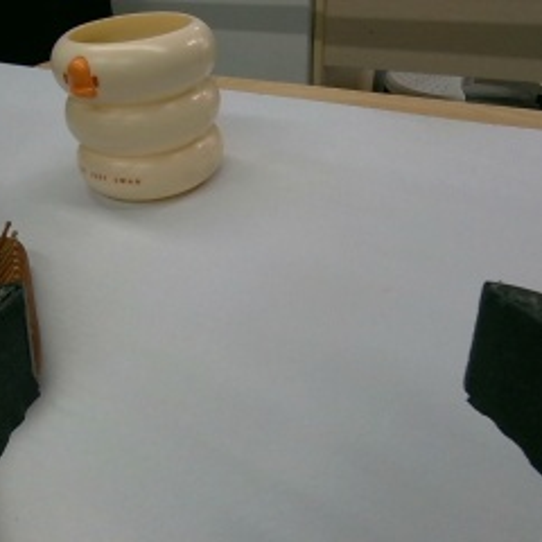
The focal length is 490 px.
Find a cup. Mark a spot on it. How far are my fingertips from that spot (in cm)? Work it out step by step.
Where the fingertips would meet: at (243, 308), depth ≈ 11.2 cm
Cup: at (134, 62), depth ≈ 27.1 cm
Forward = object depth - fingertip depth = 27.1 - 11.2 = 15.9 cm
Right of the fingertips ≈ -4.7 cm
Down from the fingertips ≈ -12.5 cm
Straight-line distance = √(forward² + right² + down²) = √(15.9² + (-4.7)² + (-12.5)²) = 20.8 cm
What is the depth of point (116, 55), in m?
0.27
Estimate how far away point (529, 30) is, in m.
1.15
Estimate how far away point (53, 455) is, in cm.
18.7
